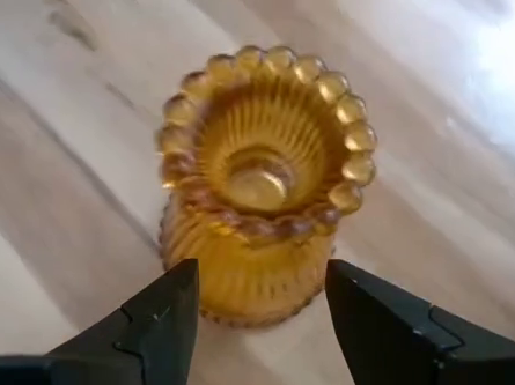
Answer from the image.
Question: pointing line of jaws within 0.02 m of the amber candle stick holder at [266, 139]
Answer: No

